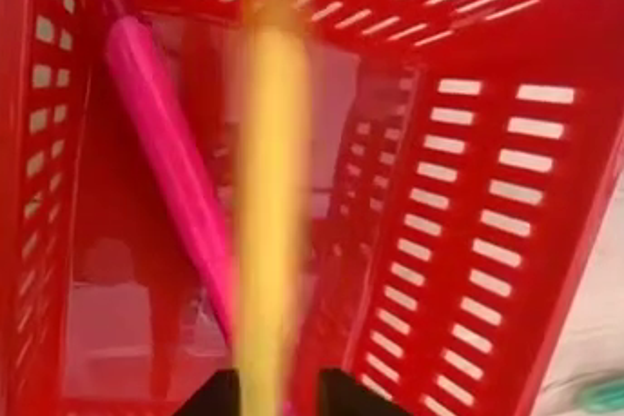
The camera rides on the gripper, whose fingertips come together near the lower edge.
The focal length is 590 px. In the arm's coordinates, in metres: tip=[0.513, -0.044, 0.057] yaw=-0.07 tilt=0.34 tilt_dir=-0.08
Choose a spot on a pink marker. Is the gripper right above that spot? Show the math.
Pink marker: pixel (146, 89)
Spot straight below the gripper: (211, 315)
Offset right in the image ~ -0.015 m
Offset up in the image ~ 0.054 m
Image right, in the arm's axes = (cos(yaw), sin(yaw)) = (cos(-0.07), sin(-0.07)) = (0.998, -0.070)
Image up, in the arm's axes = (-sin(yaw), cos(yaw)) = (0.070, 0.998)
Move = offset right * image right + offset up * image up = -0.015 * (0.998, -0.070) + 0.054 * (0.070, 0.998) = (-0.011, 0.055) m
Target = tip + move = (0.513, -0.044) + (-0.011, 0.055) = (0.502, 0.011) m
Length of the move = sqrt((-0.011)**2 + 0.055**2) = 0.056 m
Lined up (within 0.02 m)? 0.056 >= 0.02, so no
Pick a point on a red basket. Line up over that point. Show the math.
Red basket: pixel (488, 62)
Spot straight below the gripper: (211, 315)
Offset right in the image ~ 0.063 m
Offset up in the image ~ 0.061 m
Image right, in the arm's axes = (cos(yaw), sin(yaw)) = (cos(-0.07), sin(-0.07)) = (0.998, -0.070)
Image up, in the arm's axes = (-sin(yaw), cos(yaw)) = (0.070, 0.998)
Move = offset right * image right + offset up * image up = 0.063 * (0.998, -0.070) + 0.061 * (0.070, 0.998) = (0.067, 0.056) m
Target = tip + move = (0.513, -0.044) + (0.067, 0.056) = (0.580, 0.012) m
Length of the move = sqrt(0.067**2 + 0.056**2) = 0.087 m
Lined up before the move (within 0.02 m)? 0.087 >= 0.02, so no
